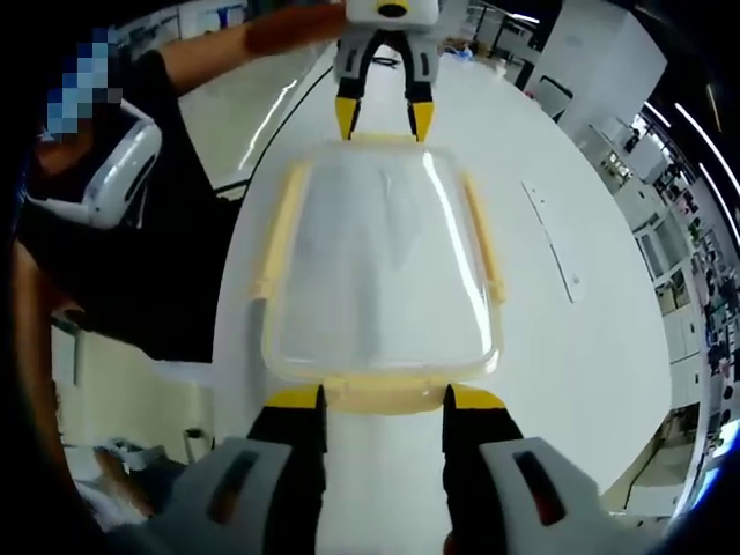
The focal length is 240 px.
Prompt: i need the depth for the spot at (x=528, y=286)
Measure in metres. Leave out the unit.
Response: 0.345

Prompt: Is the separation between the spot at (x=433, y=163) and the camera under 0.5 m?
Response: Yes.

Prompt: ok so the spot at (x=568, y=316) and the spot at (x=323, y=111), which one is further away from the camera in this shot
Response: spot at (x=323, y=111)

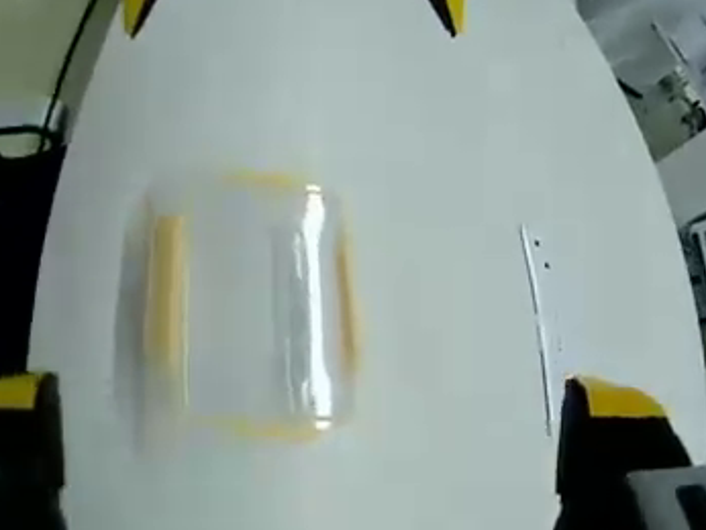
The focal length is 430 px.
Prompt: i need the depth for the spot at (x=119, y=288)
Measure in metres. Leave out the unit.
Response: 0.337

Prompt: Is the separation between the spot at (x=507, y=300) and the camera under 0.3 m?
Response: No.

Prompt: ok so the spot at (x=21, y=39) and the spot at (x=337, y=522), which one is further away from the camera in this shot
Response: spot at (x=21, y=39)

